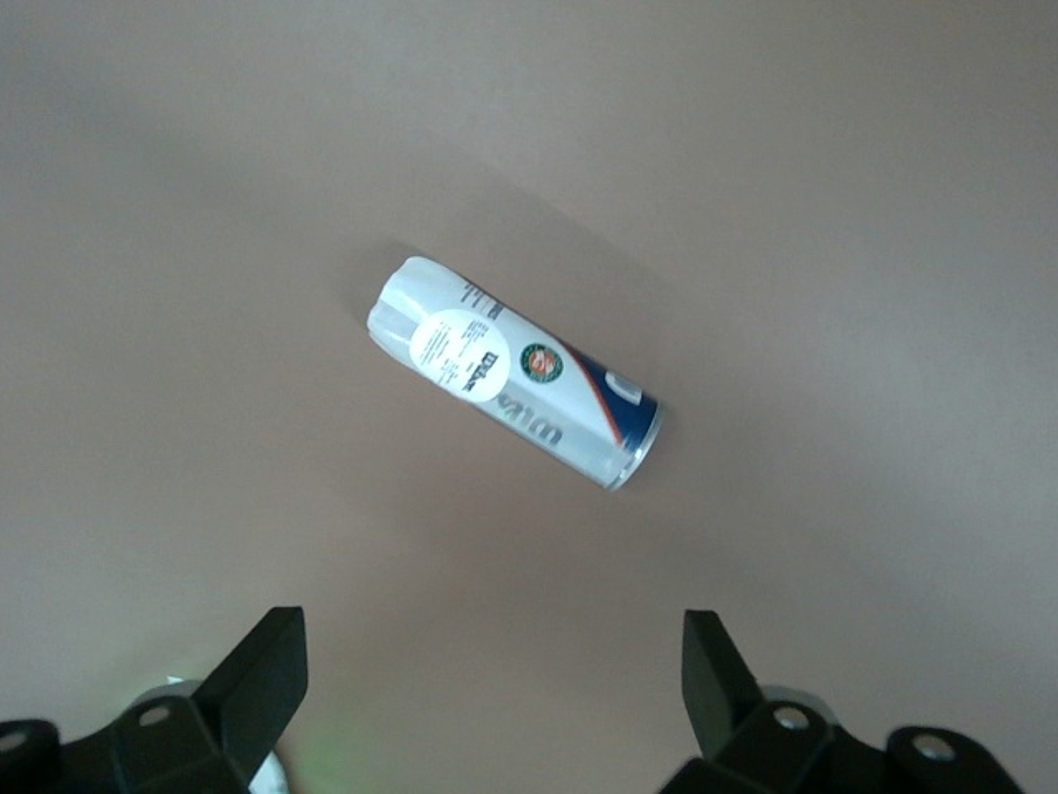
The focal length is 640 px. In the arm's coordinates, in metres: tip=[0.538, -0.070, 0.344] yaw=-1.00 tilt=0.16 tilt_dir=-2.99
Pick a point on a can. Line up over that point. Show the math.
Can: pixel (435, 321)
Where the gripper would land: (546, 396)
Error right in the image ≈ -0.074 m
Error up in the image ≈ 0.053 m
Image right, in the arm's axes = (cos(yaw), sin(yaw)) = (cos(-1.00), sin(-1.00)) = (0.540, -0.841)
Image up, in the arm's axes = (-sin(yaw), cos(yaw)) = (0.841, 0.540)
Move = error right × image right + error up × image up = -0.074 × (0.540, -0.841) + 0.053 × (0.841, 0.540) = (0.005, 0.091) m
Goal = tip + move = (0.538, -0.070) + (0.005, 0.091) = (0.543, 0.021) m
Length of the move = √(0.005² + 0.091²) = 0.091 m
Lined up before moving (within 0.02 m)? 0.091 ≥ 0.02, so no
